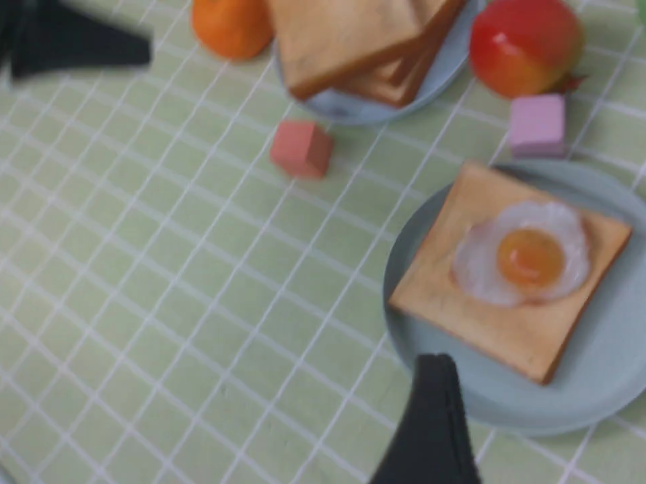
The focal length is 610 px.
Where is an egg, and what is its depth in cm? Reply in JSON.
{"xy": [522, 253], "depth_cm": 38.0}
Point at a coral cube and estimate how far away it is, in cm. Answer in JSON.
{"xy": [301, 148], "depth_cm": 48.2}
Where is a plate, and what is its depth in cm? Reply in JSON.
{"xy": [627, 330], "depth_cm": 37.8}
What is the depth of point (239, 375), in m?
0.471
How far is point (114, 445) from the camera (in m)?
0.489
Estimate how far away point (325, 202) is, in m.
0.498
